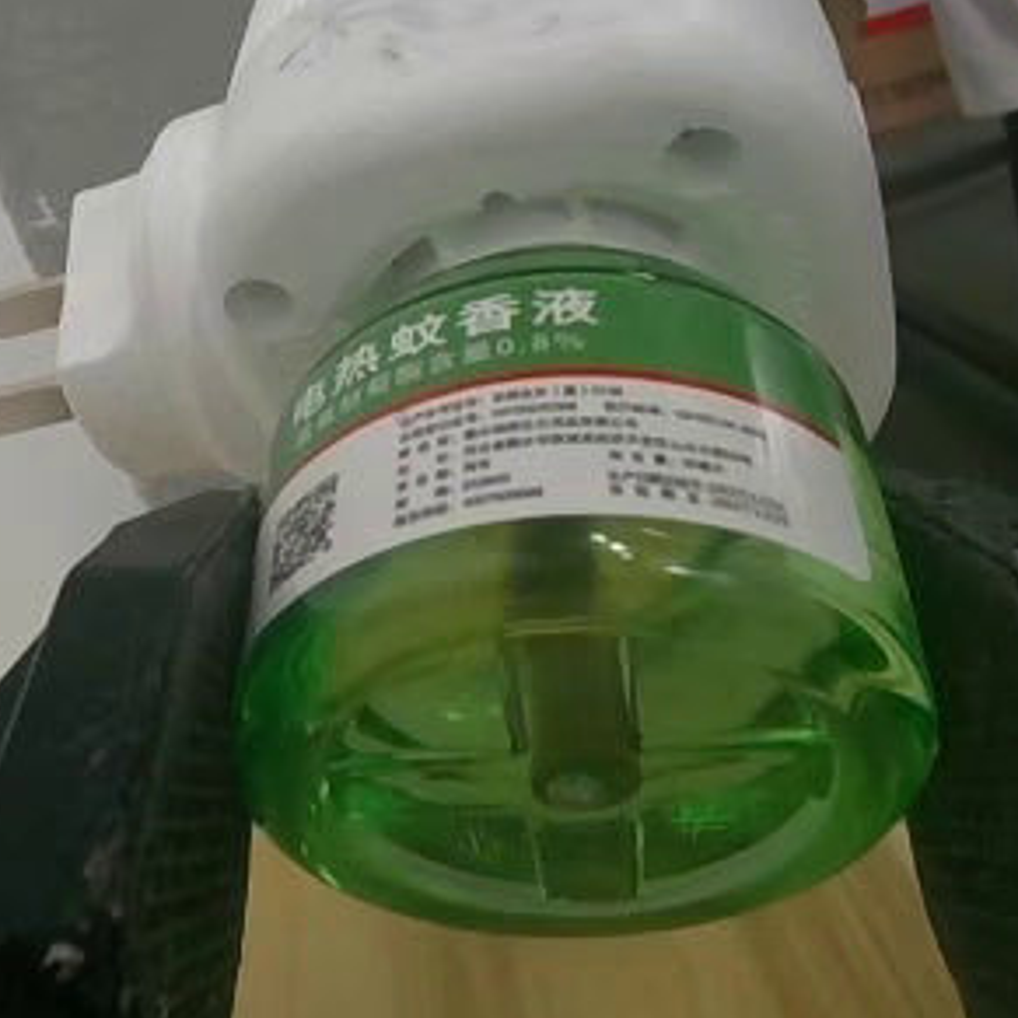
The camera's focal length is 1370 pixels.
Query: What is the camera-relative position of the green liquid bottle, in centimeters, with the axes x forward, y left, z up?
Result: [7.3, -0.7, -1.4]
